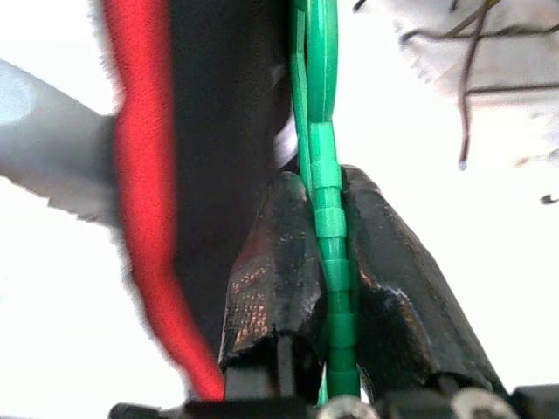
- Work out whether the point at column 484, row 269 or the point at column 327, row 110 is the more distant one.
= point at column 484, row 269
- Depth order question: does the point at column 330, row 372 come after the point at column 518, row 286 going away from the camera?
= No
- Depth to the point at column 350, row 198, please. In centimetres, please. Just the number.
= 7.3
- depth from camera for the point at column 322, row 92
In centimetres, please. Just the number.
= 7.4
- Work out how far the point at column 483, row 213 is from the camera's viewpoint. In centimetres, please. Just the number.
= 91.4
